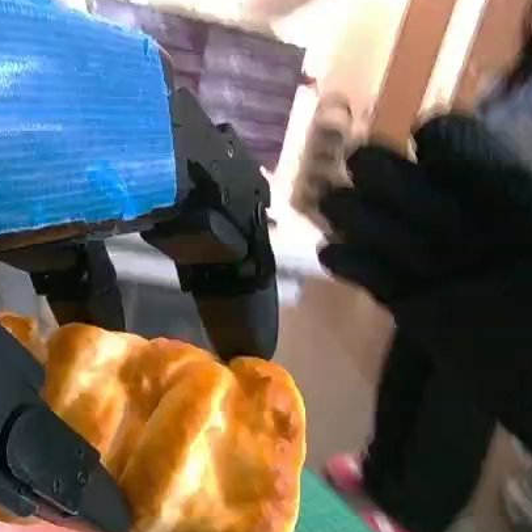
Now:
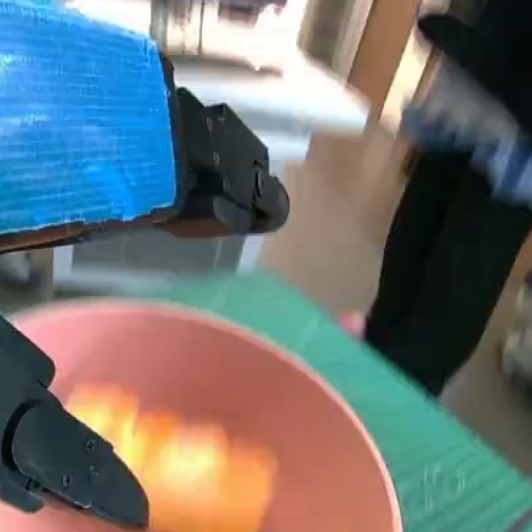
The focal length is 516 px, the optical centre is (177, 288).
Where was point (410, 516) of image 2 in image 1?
out of view
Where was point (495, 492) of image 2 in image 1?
out of view
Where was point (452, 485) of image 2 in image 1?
out of view
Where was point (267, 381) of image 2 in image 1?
out of view
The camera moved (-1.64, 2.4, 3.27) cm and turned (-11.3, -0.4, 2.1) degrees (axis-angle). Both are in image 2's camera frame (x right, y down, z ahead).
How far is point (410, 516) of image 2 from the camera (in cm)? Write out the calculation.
Same point in image 1: out of view, so can't triangulate
Estimated depth ≈ 31.2 cm
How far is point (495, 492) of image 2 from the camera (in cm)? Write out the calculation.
Same point in image 1: out of view, so can't triangulate
Estimated depth ≈ 33.7 cm
